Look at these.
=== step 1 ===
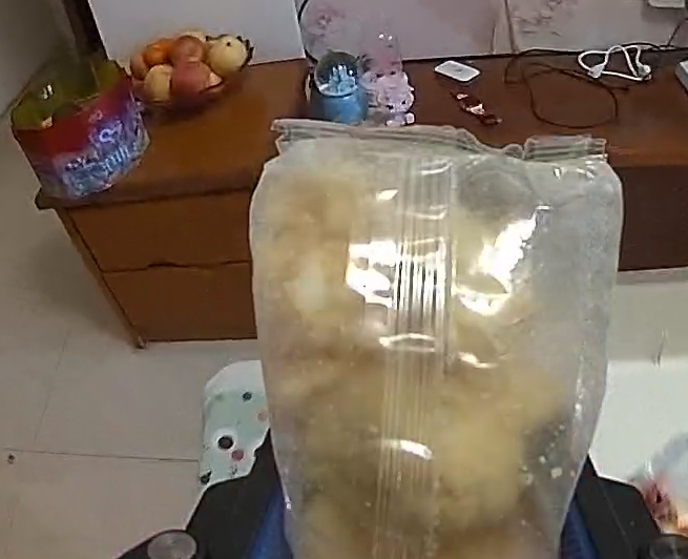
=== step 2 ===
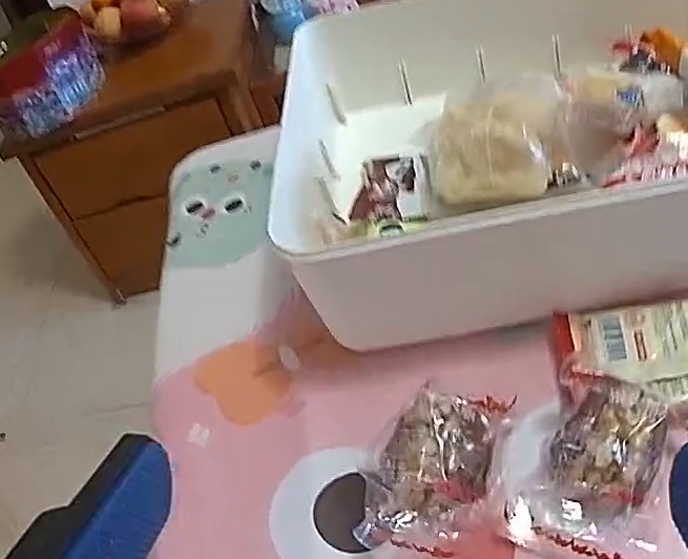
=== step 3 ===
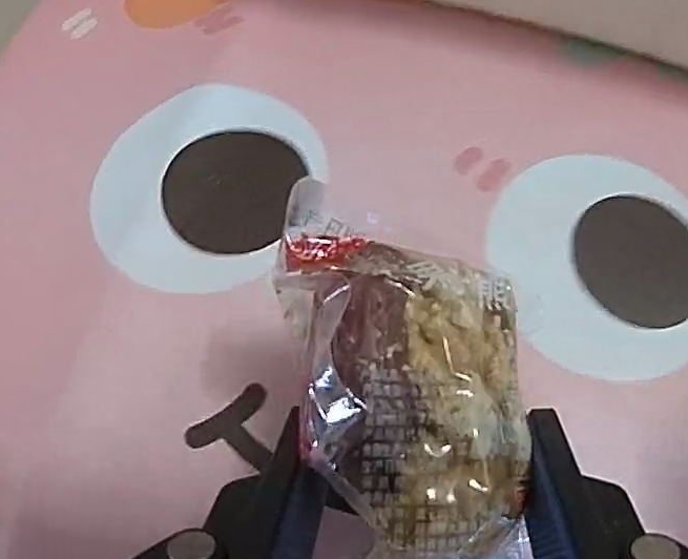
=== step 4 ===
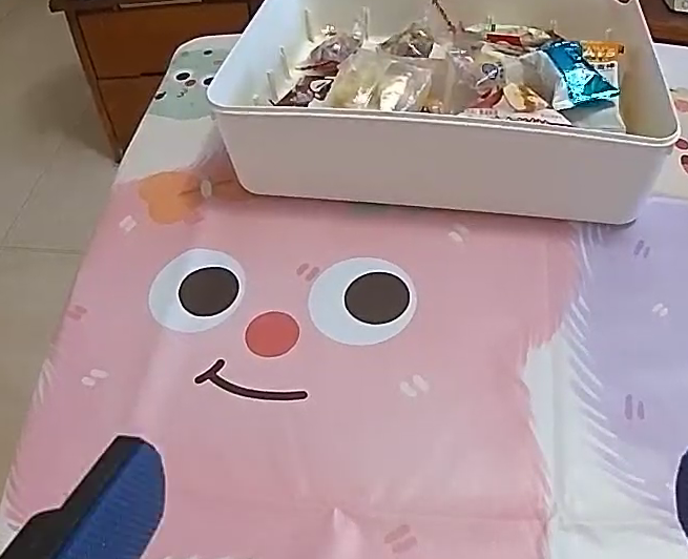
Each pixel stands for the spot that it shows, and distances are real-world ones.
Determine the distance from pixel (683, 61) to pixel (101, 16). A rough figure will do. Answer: 4 feet.
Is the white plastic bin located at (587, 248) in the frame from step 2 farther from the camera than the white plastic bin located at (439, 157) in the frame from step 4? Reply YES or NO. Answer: NO.
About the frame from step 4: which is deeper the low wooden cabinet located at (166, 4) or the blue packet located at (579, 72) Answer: The low wooden cabinet.
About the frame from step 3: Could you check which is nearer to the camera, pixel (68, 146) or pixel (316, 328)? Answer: Pixel (316, 328).
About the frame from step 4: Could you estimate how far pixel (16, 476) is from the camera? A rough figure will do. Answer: 1 foot.
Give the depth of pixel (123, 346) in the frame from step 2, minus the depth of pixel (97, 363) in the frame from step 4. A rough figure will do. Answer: 3 feet.
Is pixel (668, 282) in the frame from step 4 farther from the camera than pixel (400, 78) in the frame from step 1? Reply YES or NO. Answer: NO.
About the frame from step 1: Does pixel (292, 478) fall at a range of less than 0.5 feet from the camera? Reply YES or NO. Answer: YES.
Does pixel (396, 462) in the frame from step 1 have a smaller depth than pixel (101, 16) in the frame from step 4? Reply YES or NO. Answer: YES.
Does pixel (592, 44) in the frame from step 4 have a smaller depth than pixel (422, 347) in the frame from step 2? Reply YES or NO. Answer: NO.
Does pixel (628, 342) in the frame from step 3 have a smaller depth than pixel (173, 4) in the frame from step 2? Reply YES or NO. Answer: YES.
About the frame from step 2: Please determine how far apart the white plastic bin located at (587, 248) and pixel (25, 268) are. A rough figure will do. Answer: 6 feet.
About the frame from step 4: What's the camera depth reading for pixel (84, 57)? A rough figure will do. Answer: 4 feet.
